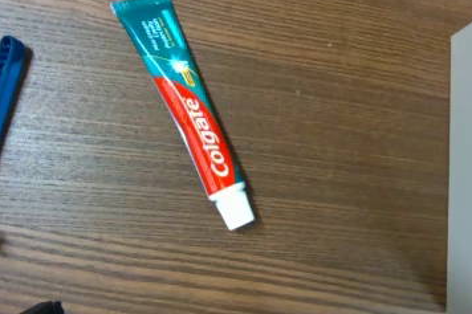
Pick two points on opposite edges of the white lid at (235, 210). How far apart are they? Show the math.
Actual size ~ 2.0 cm
Edge pixels: (228, 193), (242, 225)
Size in the image = sqrt((242 - 228)**2 + (225 - 193)**2) = 35 px
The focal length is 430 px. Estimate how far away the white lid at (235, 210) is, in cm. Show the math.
Depth = focal length * actual size / size in the image = 430 * 2.0 / 35 = 24.6 cm
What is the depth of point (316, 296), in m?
0.26
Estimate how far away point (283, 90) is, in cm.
26.6
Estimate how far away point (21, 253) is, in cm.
23.4
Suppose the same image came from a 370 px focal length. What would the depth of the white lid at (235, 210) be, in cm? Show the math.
Depth = focal length * actual size / size in the image = 370 * 2.0 / 35 = 21.1 cm
